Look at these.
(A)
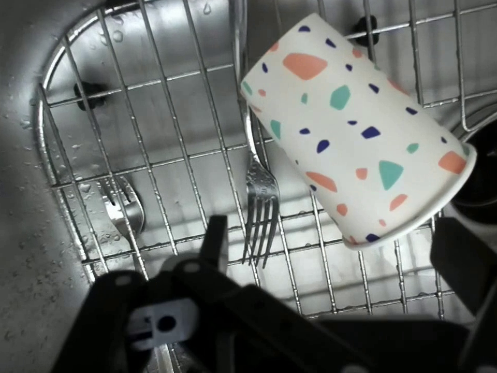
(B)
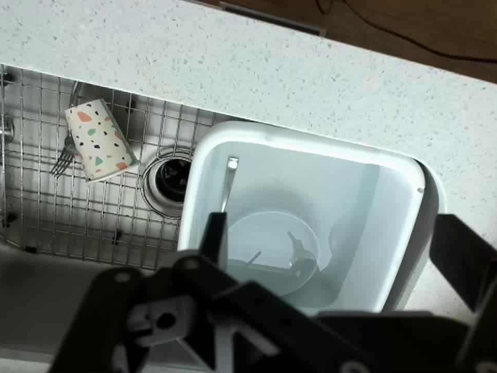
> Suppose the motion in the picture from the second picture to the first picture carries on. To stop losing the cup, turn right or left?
right
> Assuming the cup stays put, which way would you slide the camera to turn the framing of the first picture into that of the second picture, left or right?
right
